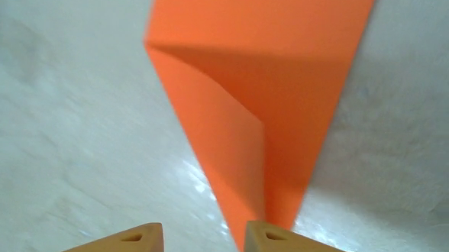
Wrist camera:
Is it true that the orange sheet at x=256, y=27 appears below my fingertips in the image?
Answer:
no
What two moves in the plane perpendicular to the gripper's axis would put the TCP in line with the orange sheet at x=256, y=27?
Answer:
2.1 cm right and 5.3 cm up
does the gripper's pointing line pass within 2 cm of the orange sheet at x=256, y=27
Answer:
no
